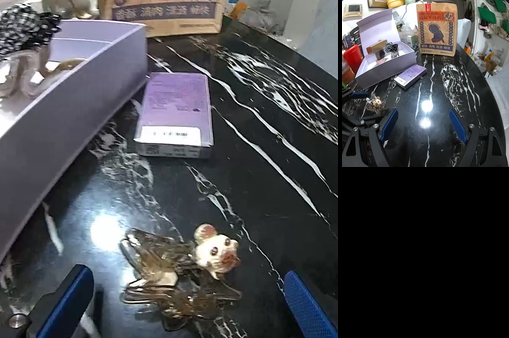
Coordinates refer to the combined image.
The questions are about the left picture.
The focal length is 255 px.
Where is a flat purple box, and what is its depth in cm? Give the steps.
Location: (174, 115)
Endpoints: (139, 113), (211, 116)
Size in the image = √((211 − 139)² + (116 − 113)²) = 72 px
True size ≈ 5.1 cm
Distance = focal length × true size / size in the image = 255 × 5.1 / 72 = 18.1 cm
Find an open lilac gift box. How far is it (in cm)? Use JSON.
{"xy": [22, 165], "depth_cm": 12.1}
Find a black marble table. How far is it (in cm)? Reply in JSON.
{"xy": [271, 185], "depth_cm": 16.6}
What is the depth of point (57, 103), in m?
0.130
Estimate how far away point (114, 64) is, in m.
0.166
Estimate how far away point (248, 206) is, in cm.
15.6
